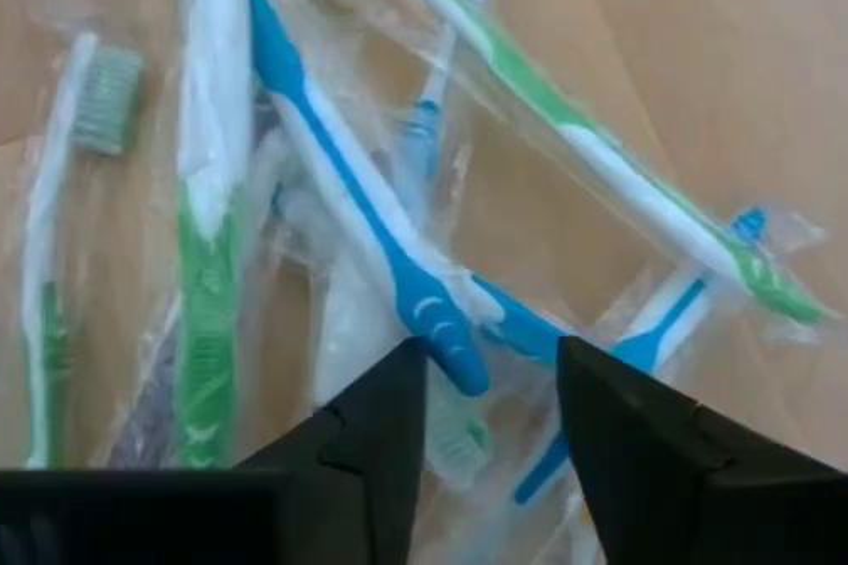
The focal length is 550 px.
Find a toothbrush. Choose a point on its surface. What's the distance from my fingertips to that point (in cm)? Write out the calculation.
Where the fingertips would meet: pixel (489, 357), depth ≈ 10.9 cm
Toothbrush: pixel (216, 86), depth ≈ 11.9 cm
Ahead = object depth - fingertip depth = 11.9 - 10.9 = 1.0 cm
Right of the fingertips ≈ -5.9 cm
Down from the fingertips ≈ -5.8 cm
Distance = √(ahead² + right² + down²) = √(1.0² + (-5.9)² + (-5.8)²) = 8.3 cm
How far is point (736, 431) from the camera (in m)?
0.07
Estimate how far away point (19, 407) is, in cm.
12.2
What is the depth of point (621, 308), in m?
0.16
